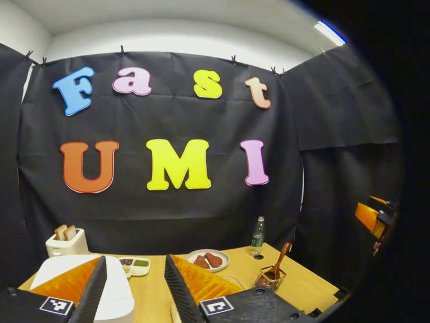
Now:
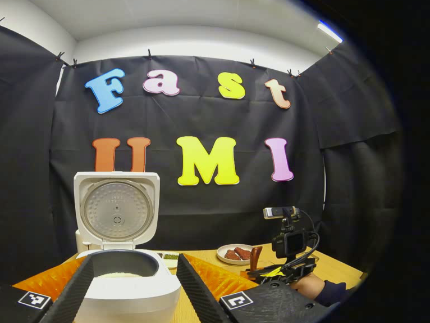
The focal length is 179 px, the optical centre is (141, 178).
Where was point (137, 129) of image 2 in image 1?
[105, 131]
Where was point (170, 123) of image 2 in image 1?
[140, 125]
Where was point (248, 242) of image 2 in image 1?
[219, 247]
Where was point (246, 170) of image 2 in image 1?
[218, 174]
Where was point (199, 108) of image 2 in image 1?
[171, 108]
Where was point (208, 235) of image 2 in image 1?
[178, 240]
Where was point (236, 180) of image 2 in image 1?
[207, 184]
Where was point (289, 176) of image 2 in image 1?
[265, 180]
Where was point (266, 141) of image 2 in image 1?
[241, 143]
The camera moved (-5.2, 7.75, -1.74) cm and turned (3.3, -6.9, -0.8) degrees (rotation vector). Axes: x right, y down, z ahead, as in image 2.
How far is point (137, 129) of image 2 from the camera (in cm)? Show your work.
Match in image 1: (105, 131)
Lens distortion: too large to triangulate
Estimated depth ≈ 90.5 cm
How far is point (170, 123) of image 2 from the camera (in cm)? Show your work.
Match in image 1: (140, 125)
Lens distortion: too large to triangulate
Estimated depth ≈ 88.5 cm
